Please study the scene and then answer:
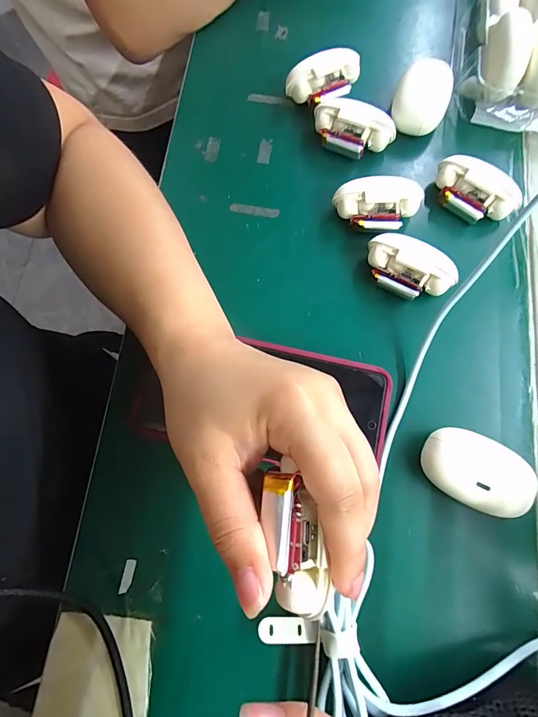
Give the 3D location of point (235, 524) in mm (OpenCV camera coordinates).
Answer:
(-12, 62, 139)

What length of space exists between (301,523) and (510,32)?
38.8 cm

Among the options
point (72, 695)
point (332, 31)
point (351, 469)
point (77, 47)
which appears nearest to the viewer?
point (351, 469)

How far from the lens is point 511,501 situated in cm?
22.5

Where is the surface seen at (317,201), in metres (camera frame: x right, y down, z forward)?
(0.040, -0.128, 0.305)

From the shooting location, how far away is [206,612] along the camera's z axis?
0.233m

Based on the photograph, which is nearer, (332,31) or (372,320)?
(372,320)

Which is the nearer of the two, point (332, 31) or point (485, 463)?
point (485, 463)

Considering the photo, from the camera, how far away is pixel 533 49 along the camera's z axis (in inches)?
11.31

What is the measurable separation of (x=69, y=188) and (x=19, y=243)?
3.533 ft

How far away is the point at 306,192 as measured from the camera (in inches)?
12.13

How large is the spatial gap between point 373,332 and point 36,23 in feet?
1.683

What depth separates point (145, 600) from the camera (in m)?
0.236

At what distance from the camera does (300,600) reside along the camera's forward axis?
0.467ft

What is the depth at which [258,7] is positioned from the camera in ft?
1.149

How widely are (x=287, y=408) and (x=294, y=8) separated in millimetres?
406

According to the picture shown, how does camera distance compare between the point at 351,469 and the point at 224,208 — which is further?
the point at 224,208

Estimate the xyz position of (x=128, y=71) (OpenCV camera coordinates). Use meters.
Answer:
(-0.173, -0.354, 0.461)

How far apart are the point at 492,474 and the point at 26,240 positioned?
1.278m

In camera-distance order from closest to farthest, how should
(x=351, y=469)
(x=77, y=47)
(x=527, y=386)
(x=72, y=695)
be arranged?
(x=351, y=469) → (x=72, y=695) → (x=527, y=386) → (x=77, y=47)

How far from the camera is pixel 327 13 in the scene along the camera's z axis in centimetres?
37.2

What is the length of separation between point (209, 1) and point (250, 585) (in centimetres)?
43.5

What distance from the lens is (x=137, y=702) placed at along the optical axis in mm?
221
